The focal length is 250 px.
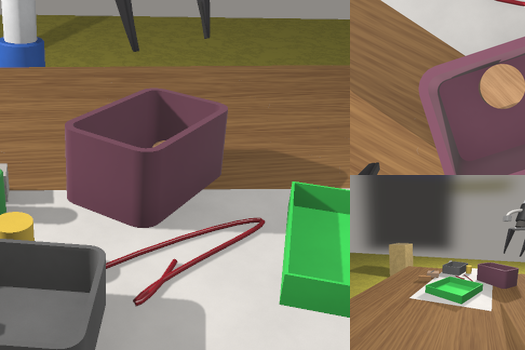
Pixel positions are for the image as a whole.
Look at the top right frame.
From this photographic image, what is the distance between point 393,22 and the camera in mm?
300

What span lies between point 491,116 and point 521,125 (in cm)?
3.5

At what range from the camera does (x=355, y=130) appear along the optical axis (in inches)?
11.90

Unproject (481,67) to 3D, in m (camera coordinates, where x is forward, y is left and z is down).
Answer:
(0.264, -0.047, -0.021)

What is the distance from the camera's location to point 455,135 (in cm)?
28.4

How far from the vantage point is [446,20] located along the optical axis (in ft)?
0.96

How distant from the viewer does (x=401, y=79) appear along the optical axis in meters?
0.30

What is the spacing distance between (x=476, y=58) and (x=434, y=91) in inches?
2.40

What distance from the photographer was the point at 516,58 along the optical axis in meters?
0.28

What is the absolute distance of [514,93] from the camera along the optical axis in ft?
0.77

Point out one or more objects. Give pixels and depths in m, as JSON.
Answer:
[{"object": "cylinder", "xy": [502, 86], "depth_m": 0.237}]

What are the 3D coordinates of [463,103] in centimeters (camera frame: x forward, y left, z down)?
(28.3, -3.0, 1.9)

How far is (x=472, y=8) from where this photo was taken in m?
0.29

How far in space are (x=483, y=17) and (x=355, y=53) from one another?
6.22 inches

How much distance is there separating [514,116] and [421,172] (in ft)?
0.41
